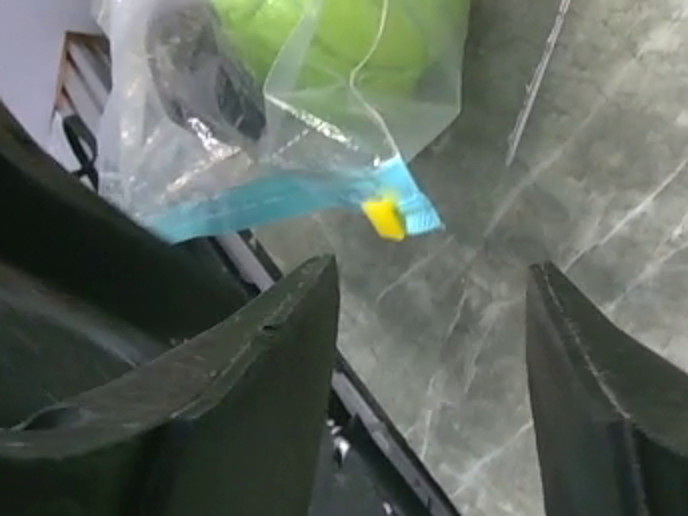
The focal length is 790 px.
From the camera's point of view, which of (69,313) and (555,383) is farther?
(69,313)

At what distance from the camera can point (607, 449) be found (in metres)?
0.07

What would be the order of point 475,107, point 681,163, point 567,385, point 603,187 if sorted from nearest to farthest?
1. point 567,385
2. point 681,163
3. point 603,187
4. point 475,107

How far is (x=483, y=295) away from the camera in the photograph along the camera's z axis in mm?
240

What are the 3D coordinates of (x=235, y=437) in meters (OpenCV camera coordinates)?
(-0.011, 0.019, 0.087)

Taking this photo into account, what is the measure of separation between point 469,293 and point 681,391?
16.2cm

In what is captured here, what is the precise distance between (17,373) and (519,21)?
160mm

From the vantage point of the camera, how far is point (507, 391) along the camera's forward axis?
231mm

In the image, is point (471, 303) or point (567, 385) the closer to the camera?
point (567, 385)

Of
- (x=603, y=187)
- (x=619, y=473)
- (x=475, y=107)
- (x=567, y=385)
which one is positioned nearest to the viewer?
(x=619, y=473)

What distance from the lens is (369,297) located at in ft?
0.97

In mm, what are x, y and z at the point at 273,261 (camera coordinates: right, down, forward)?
(-31, 1, 363)

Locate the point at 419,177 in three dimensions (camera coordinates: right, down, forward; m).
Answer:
(0.026, -0.028, 0.268)

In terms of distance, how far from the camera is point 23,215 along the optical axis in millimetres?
214

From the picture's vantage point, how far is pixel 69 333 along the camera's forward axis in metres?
0.19

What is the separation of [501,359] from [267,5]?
0.12 metres

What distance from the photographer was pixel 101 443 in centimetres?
6.8

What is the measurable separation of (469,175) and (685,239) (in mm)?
82

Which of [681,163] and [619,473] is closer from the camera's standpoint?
[619,473]

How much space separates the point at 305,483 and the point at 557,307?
1.82 inches

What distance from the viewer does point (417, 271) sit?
0.883ft

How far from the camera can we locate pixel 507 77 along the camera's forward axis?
22.8cm

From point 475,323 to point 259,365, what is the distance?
6.05 inches
